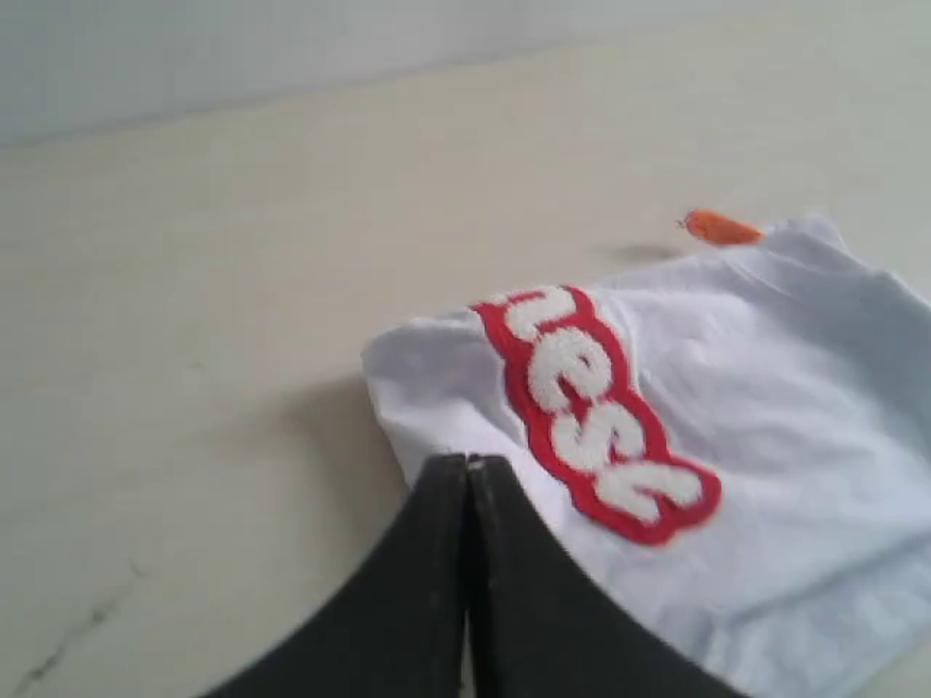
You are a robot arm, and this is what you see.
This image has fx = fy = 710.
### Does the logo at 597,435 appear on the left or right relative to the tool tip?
right

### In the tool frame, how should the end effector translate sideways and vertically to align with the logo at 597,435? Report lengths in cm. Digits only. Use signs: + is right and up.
[6.4, -10.7]

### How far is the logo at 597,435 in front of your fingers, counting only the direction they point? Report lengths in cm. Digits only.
21.0

